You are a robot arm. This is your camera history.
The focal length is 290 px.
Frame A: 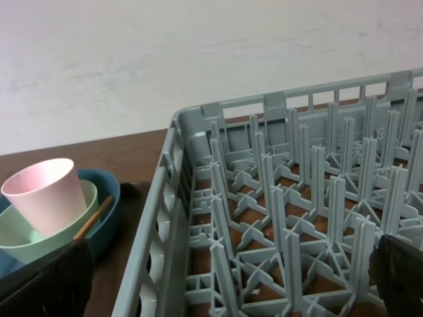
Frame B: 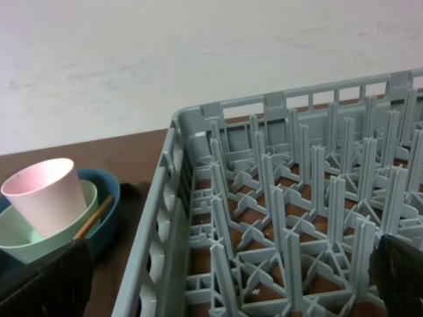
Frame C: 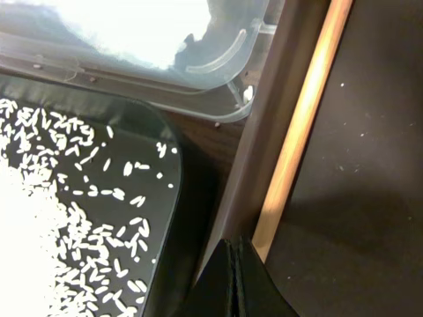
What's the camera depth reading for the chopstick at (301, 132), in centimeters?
10.6 centimeters
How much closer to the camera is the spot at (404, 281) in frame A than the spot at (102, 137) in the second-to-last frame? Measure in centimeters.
58.0 centimeters
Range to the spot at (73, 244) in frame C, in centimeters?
15.0 centimeters
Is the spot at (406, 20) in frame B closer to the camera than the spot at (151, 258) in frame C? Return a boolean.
False
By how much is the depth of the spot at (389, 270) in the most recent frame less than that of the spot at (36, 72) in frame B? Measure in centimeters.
49.8 centimeters
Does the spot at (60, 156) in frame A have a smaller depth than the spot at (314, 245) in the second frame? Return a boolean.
False
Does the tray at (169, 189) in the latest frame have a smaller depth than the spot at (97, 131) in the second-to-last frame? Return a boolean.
True
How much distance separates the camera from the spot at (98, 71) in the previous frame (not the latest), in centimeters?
58.3 centimeters
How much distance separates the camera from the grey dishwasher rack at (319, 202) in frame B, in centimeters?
31.8 centimeters
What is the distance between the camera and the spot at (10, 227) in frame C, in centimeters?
17.2 centimeters
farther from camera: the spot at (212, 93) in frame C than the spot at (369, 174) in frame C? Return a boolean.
True
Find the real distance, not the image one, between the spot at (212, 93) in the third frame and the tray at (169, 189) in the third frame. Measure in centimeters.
4.7 centimeters
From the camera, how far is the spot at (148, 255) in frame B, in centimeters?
20.8 centimeters
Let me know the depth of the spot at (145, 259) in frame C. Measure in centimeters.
13.1 centimeters
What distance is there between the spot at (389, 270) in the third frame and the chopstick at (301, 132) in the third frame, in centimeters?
5.5 centimeters
